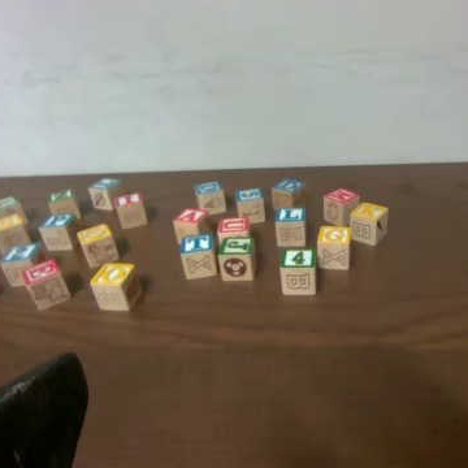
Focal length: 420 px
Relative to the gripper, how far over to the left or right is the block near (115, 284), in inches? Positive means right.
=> -5.9
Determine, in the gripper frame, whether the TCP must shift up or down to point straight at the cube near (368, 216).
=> down
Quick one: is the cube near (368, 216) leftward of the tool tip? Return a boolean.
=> False
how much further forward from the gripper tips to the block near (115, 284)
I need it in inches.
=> 9.2
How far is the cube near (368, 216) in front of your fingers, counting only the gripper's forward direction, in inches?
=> 12.7
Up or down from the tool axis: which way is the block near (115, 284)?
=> down
